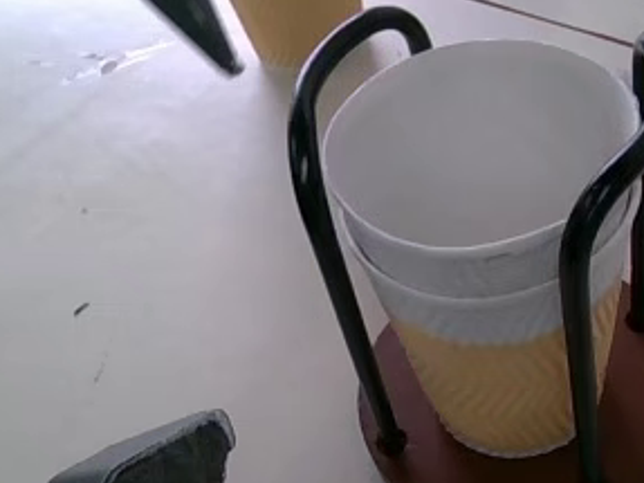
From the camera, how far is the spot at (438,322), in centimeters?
20.0 centimeters.
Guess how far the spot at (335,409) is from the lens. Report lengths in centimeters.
28.7 centimeters.
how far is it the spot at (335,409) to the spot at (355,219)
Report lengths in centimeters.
11.3 centimeters.
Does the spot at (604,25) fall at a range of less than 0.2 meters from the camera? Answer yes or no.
No.
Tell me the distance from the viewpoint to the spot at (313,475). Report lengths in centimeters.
27.2 centimeters.
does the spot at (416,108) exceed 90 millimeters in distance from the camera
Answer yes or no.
Yes.
